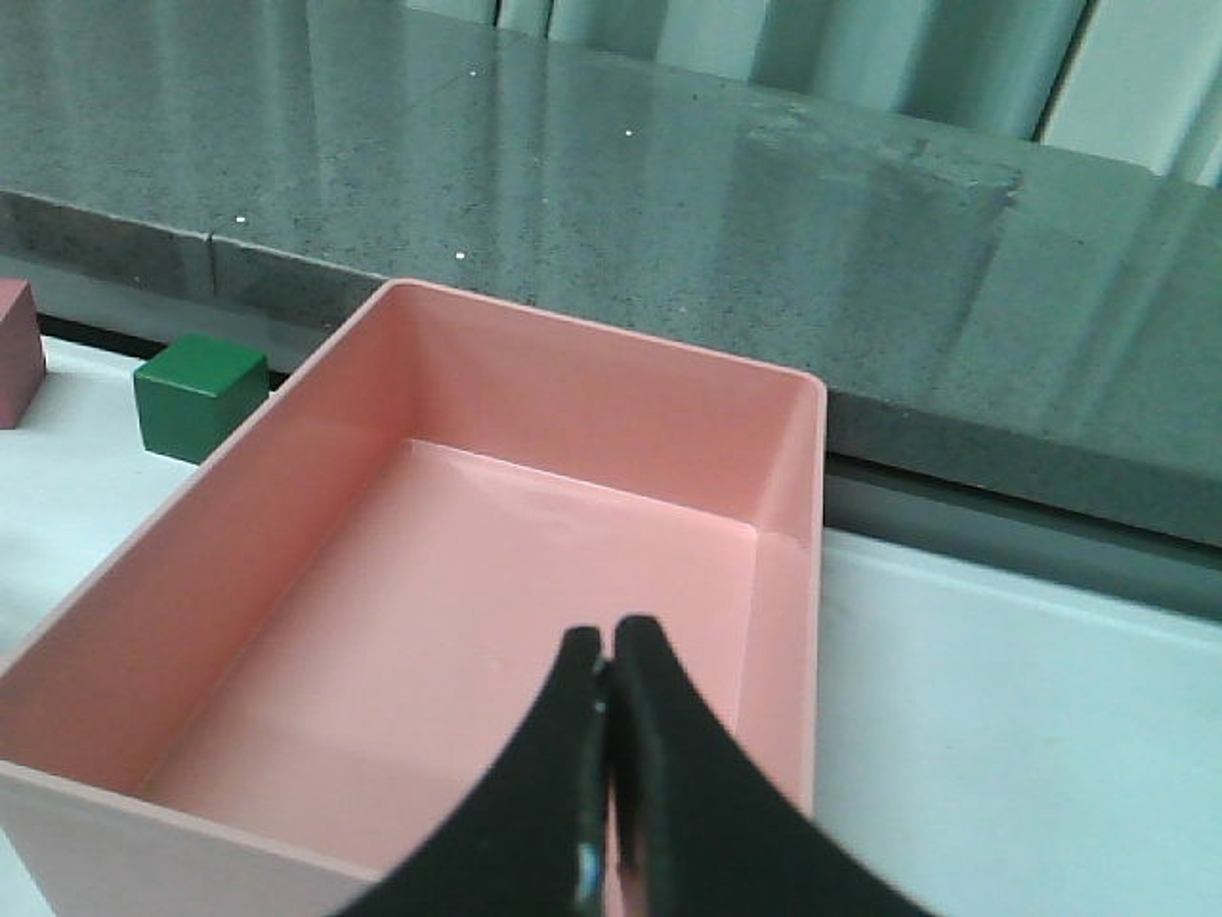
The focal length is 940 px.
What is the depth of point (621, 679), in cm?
9.6
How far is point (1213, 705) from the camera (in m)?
0.493
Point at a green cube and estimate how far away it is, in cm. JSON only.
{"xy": [201, 386], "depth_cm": 49.4}
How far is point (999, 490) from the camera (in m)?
0.520
